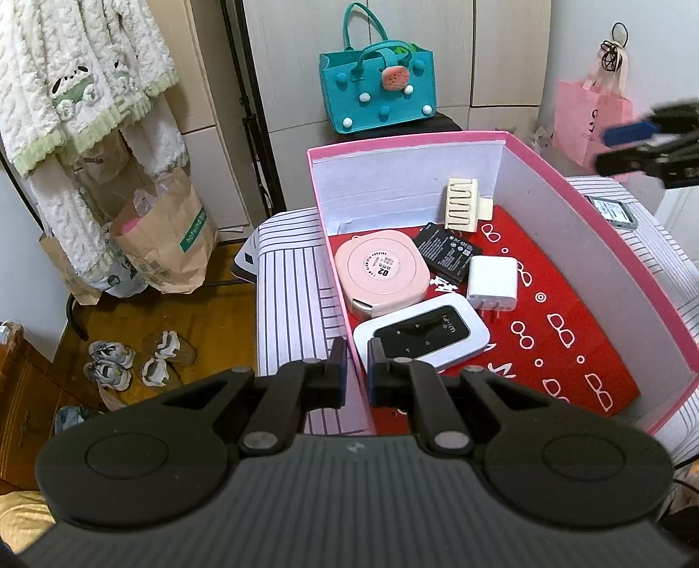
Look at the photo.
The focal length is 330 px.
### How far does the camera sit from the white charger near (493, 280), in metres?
0.253 m

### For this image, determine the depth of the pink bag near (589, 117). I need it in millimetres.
744 mm

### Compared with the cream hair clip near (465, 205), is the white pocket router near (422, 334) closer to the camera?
yes

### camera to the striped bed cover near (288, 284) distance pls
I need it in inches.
12.1 in

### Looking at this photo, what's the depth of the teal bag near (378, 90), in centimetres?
75.1 cm

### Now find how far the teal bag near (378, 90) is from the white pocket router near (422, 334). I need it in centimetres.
72.4 cm

